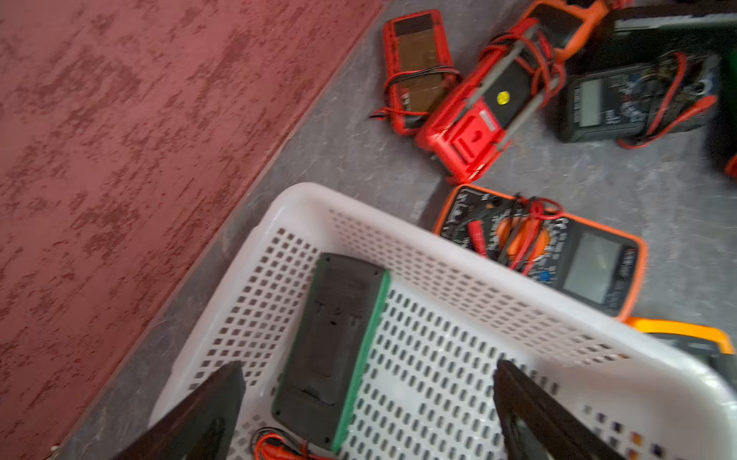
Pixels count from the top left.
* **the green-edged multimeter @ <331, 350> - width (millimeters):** 77
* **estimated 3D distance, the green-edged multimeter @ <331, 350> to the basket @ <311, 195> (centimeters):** 14.7
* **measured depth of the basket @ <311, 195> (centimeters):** 24.8
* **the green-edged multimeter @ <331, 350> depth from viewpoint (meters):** 0.263
